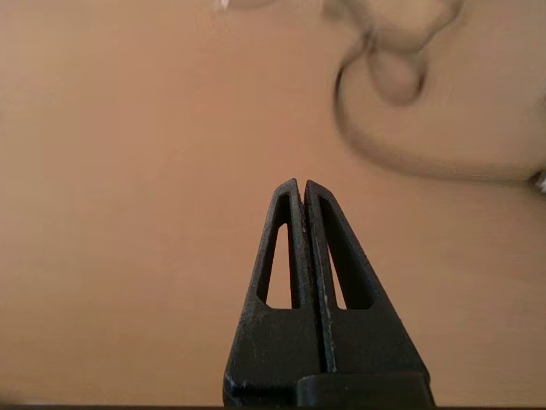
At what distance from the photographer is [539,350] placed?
0.709 feet

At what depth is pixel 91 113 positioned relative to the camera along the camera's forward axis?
0.880 feet

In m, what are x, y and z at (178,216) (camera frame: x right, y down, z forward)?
(-0.059, 0.007, 0.237)

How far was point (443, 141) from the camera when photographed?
0.913 feet

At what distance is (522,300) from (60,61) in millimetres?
363

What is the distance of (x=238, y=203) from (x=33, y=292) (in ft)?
0.422

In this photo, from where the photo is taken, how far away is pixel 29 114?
265 mm

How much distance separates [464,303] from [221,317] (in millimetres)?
144

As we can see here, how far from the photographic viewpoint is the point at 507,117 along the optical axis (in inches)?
11.50

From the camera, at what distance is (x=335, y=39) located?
1.036ft

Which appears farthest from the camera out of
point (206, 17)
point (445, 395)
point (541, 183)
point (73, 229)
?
point (206, 17)

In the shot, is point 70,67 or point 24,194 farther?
point 70,67

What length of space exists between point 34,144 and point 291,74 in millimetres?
191

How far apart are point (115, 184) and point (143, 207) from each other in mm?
26

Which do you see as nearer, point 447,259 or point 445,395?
point 445,395

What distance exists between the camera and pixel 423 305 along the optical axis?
0.223 meters

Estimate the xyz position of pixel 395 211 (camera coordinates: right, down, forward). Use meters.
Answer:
(0.081, 0.004, 0.249)

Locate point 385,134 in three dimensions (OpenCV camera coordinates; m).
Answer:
(0.083, -0.052, 0.277)

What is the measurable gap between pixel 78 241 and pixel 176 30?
0.189 m

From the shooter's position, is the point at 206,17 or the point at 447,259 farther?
the point at 206,17

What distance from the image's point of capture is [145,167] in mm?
252

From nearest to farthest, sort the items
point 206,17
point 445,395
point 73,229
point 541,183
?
point 445,395 < point 73,229 < point 541,183 < point 206,17

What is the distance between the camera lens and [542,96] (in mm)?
304
